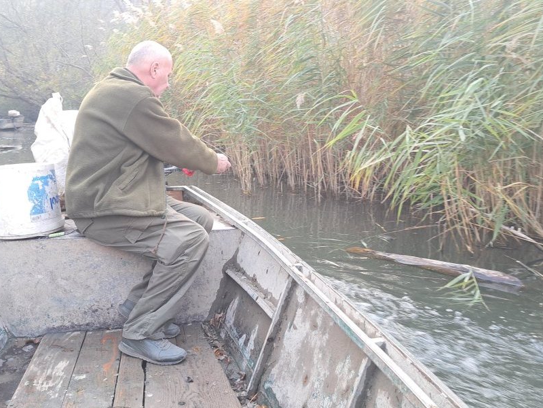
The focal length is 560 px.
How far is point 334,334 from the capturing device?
2.21 meters

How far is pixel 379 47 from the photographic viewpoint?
5918 millimetres

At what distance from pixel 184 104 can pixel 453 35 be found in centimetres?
475

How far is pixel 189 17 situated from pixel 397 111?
12.1ft

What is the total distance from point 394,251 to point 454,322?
5.31 feet

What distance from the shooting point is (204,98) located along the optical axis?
7680mm

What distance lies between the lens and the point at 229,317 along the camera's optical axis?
129 inches

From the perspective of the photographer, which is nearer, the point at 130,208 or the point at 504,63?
the point at 130,208

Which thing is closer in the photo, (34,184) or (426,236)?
(34,184)

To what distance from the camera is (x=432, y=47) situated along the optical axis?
5304mm

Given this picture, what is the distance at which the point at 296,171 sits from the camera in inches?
307

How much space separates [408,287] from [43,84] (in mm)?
21234

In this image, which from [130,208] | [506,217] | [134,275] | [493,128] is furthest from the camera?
[506,217]

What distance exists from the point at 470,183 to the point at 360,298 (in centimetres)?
182

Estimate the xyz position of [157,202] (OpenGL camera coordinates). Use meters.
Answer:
(-0.59, 0.01, -2.84)

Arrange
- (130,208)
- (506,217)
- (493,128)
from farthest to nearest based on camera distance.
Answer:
(506,217) → (493,128) → (130,208)

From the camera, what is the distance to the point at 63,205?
370cm

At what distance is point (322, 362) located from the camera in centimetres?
223

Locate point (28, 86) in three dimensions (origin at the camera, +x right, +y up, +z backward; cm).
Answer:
(-1040, 501, -2339)

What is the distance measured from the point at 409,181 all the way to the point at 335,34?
86.8 inches

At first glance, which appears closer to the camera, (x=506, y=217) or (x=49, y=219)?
(x=49, y=219)

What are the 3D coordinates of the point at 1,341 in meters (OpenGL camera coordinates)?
(-1.48, -0.75, -2.99)

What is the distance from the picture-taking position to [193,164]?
2.92 m
